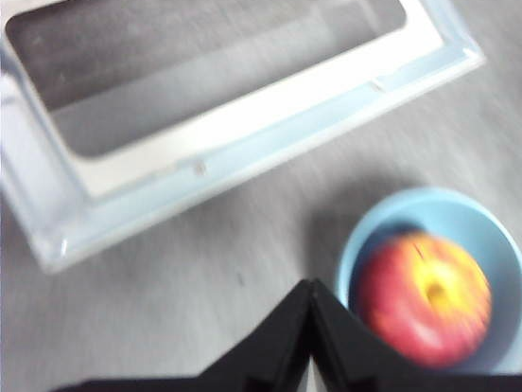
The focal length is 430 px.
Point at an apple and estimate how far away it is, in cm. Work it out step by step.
Location: (423, 294)
Endpoints: (370, 255), (482, 339)
Span in pixels = sqrt((482 - 370)^2 + (339 - 255)^2) = 140 px
Physical span: about 7.6 cm
Distance from the camera = focal length * physical span / span in pixels = 430 * 7.6 / 140 = 23.3 cm
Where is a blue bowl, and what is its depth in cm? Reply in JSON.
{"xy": [446, 214], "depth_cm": 27.4}
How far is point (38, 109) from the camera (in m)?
0.215
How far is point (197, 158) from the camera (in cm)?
22.9
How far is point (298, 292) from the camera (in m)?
0.119
